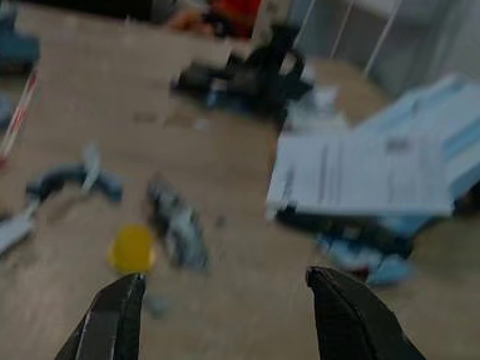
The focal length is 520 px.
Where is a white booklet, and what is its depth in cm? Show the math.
Location: (327, 174)
Opposite edges: (272, 173), (444, 173)
Size in the image = 444 − 272 = 172 px
True size ≈ 13.8 cm
Distance from the camera = focal length × true size / size in the image = 520 × 13.8 / 172 = 41.7 cm
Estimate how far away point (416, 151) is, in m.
0.441
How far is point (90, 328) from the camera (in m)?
0.086
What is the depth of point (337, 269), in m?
0.366
